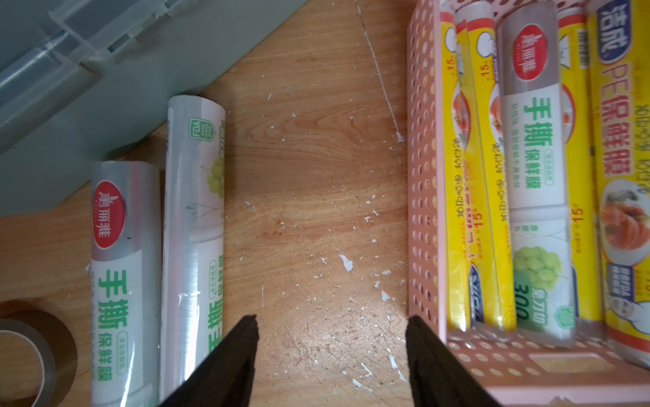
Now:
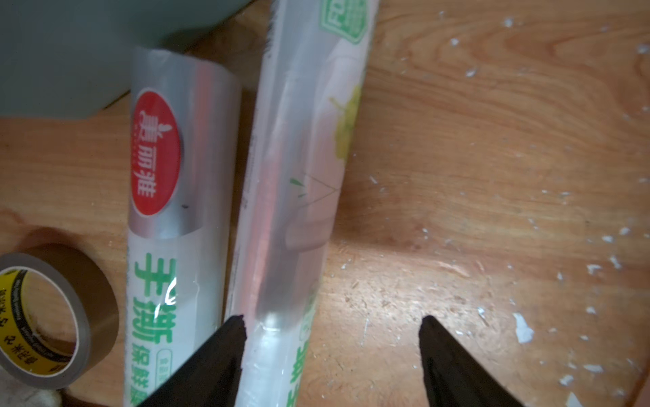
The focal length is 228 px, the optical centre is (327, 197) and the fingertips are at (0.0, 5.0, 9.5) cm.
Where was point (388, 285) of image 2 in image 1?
[269, 261]
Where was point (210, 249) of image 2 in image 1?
[148, 262]
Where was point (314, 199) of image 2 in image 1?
[201, 214]
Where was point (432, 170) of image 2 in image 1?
[277, 190]
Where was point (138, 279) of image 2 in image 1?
[101, 288]
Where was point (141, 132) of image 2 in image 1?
[99, 203]
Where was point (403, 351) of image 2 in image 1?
[288, 301]
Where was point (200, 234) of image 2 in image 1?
[141, 253]
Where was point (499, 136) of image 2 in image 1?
[305, 166]
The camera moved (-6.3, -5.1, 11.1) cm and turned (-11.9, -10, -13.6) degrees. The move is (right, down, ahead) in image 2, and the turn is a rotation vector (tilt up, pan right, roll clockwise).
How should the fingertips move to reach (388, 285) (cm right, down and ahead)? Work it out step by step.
In image 1: (269, 261)
Lens distortion: small
Without the rotation = (269, 261) rotated by (11.9, 10, 13.6) degrees = (304, 201)
Shift in x = 304 - 388 = -84 px
Pixels from centre = 304 - 327 = -23 px
Depth = (focal length * move right - pixels from centre * move ahead) / shift = (228 * (-6.3) - (-23) * 11.1) / (-84) = (-1436.4 - (-255.3)) / (-84) = -1181.1 / (-84) = 14.1 cm
Right of the camera ~ 3.7 cm
Down from the camera ~ 5.1 cm
Offset = (right, down, depth) - fingertips = (3.7, 5.1, 14.1) - (0.0, 5.0, 9.5) = (3.7, 0.1, 4.6) cm
Would closing now pinch that exact spot? no
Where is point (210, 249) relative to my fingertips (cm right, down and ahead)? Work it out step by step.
In image 1: (148, 262)
Lens distortion: small
Without the rotation = (148, 262) rotated by (11.9, 10, 13.6) degrees = (204, 175)
Shift in y = 175 - 249 = -74 px
Pixels from centre = 175 - 197 = -22 px
Depth = (focal length * move down - pixels from centre * move ahead) / shift = (228 * (-5.1) - (-22) * 11.1) / (-74) = (-1162.8 - (-244.2)) / (-74) = -918.6 / (-74) = 12.4 cm
Right of the camera ~ -6.4 cm
Down from the camera ~ 2.6 cm
Offset = (right, down, depth) - fingertips = (-6.4, 2.6, 12.4) - (0.0, 5.0, 9.5) = (-6.4, -2.4, 2.9) cm
Would closing now pinch that exact spot? no
